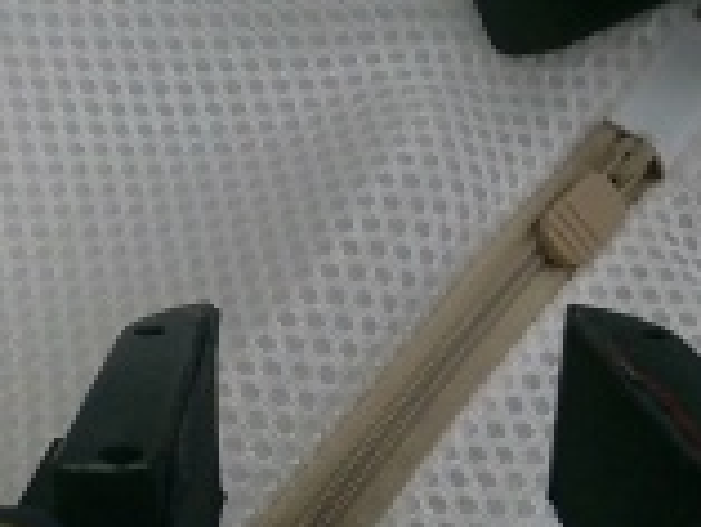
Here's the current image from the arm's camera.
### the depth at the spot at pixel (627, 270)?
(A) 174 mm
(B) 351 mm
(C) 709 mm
(A) 174 mm

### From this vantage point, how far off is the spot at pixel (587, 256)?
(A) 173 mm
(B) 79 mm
(A) 173 mm

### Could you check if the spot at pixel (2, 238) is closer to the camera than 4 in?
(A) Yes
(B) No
(B) No

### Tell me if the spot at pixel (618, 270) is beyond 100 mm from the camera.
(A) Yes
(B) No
(A) Yes

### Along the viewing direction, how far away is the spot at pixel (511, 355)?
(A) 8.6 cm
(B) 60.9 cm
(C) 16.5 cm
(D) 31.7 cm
(C) 16.5 cm

